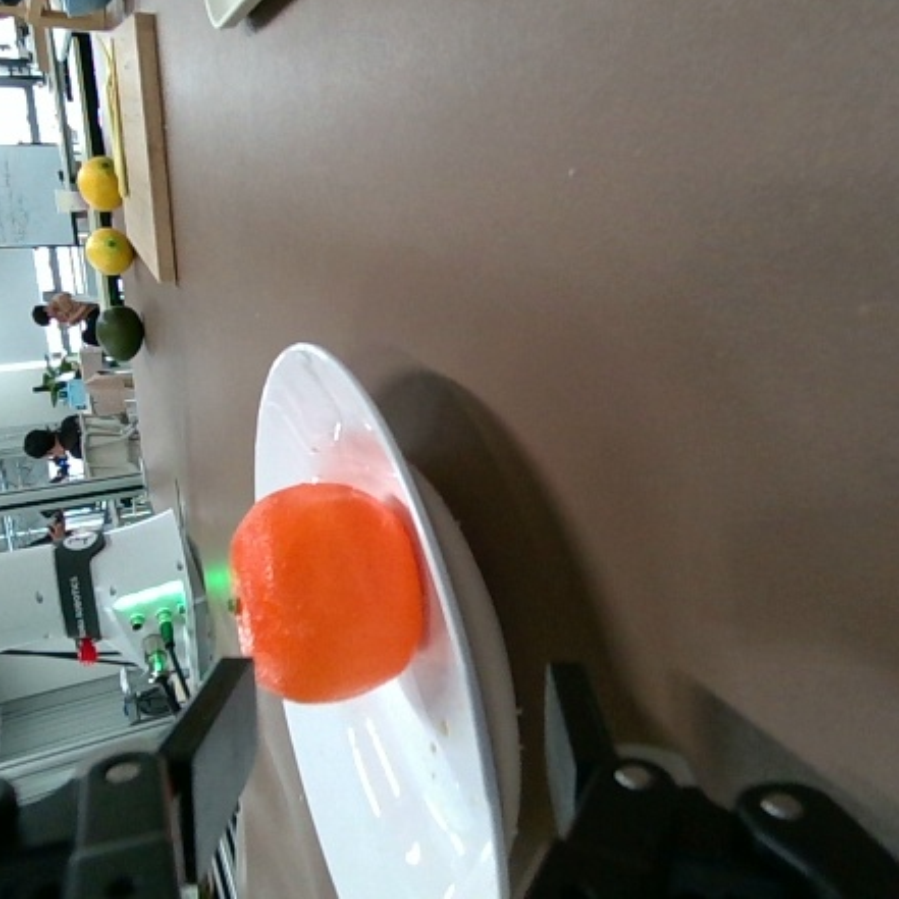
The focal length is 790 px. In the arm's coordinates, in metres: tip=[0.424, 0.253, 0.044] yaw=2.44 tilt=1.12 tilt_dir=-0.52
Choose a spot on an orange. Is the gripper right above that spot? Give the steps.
Orange: pixel (325, 563)
Spot straight below the gripper: (592, 641)
Gap right in the image ≈ -0.088 m
Gap up in the image ≈ -0.010 m, after correcting for the viewing angle (in raw pixels, the point is above the landing spot)
Image right, in the arm's axes = (cos(yaw), sin(yaw)) = (cos(2.44), sin(2.44)) = (-0.764, 0.645)
Image up, in the arm's axes = (-sin(yaw), cos(yaw)) = (-0.645, -0.764)
Move = gap right × image right + gap up × image up = -0.088 × (-0.764, 0.645) + (-0.010) × (-0.645, -0.764) = (0.074, -0.049) m
New position = tip + move = (0.424, 0.253) + (0.074, -0.049) = (0.498, 0.204) m
Distance to move = √(0.074² + (-0.049)²) = 0.089 m
Lined up (within 0.02 m)? 0.089 ≥ 0.02, so no
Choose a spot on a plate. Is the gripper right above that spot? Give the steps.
Plate: pixel (406, 765)
Spot straight below the gripper: (592, 641)
Gap right in the image ≈ -0.101 m
Gap up in the image ≈ -0.108 m
Image right, in the arm's axes = (cos(yaw), sin(yaw)) = (cos(2.44), sin(2.44)) = (-0.764, 0.645)
Image up, in the arm's axes = (-sin(yaw), cos(yaw)) = (-0.645, -0.764)
Move = gap right × image right + gap up × image up = -0.101 × (-0.764, 0.645) + (-0.108) × (-0.645, -0.764) = (0.147, 0.017) m
New position = tip + move = (0.424, 0.253) + (0.147, 0.017) = (0.571, 0.270) m
Distance to move = √(0.147² + 0.017²) = 0.148 m
Lined up (within 0.02 m)? 0.148 ≥ 0.02, so no
